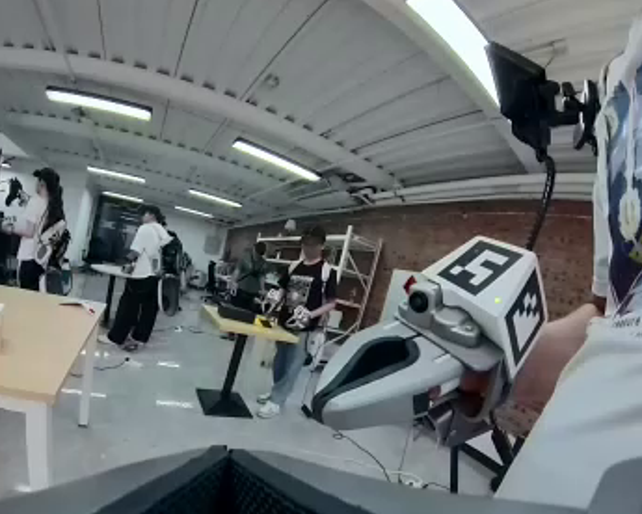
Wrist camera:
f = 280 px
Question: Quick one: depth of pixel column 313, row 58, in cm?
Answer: That's 215.7 cm.

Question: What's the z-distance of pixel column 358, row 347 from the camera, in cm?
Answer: I'd estimate 22.1 cm.

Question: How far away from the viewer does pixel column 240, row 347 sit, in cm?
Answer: Maybe 196.2 cm.

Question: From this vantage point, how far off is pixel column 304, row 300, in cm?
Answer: Depth: 218.0 cm.

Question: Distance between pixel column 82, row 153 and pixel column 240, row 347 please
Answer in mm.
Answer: Around 4942 mm.

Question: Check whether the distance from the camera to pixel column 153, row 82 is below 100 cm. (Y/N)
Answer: N

